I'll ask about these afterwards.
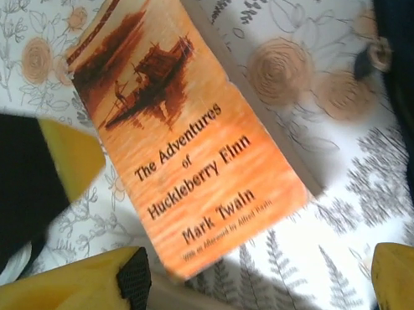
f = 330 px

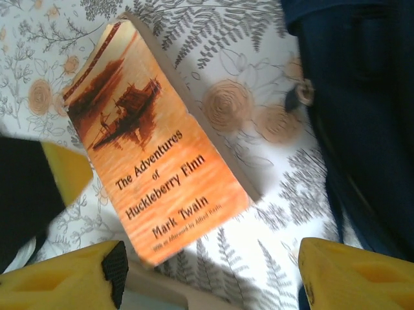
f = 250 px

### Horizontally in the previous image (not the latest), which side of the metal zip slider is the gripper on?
Left.

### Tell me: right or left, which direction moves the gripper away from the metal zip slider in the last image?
Left.

